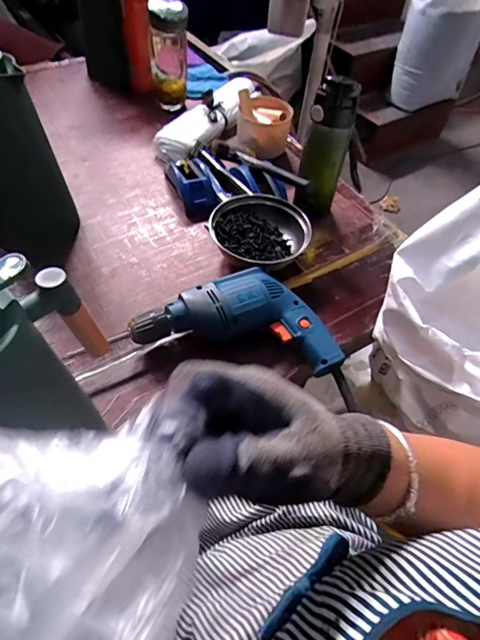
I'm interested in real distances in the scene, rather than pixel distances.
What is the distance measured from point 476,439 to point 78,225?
0.68 metres

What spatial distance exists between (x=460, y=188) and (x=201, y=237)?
1795mm

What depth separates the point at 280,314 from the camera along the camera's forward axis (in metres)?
0.56

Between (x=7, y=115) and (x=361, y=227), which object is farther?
(x=361, y=227)

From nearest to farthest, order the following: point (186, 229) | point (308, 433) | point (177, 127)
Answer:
point (308, 433) → point (186, 229) → point (177, 127)

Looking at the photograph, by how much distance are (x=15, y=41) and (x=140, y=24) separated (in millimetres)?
727

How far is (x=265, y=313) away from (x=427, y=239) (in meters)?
0.21

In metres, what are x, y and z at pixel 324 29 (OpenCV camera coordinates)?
(0.247, -0.852, 1.227)

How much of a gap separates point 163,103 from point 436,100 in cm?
178.5

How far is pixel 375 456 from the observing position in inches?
10.10

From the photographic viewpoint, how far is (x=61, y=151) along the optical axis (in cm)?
81.0

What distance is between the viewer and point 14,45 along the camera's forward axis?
4.361 feet

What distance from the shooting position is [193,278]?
25.47 inches

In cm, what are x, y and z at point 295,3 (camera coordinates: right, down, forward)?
(13.7, -78.4, 103.6)

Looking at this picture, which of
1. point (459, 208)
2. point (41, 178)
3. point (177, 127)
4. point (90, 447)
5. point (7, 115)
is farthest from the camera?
point (177, 127)

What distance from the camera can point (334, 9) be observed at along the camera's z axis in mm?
1173

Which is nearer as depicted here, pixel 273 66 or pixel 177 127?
pixel 177 127

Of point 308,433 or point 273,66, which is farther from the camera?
point 273,66

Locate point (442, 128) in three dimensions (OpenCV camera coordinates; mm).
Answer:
(1104, -1042, 2272)

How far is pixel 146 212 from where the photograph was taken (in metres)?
0.73

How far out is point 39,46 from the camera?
1375 mm

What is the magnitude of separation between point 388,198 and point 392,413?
1464 millimetres

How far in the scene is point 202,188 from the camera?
0.73m
